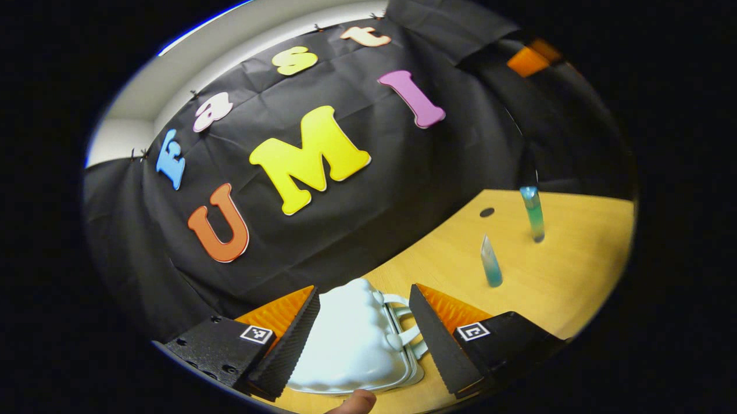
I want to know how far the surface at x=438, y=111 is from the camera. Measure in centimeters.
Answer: about 55.4 cm
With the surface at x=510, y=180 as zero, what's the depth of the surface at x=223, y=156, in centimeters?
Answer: about -8.9 cm
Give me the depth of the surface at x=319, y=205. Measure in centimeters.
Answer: about 54.7 cm
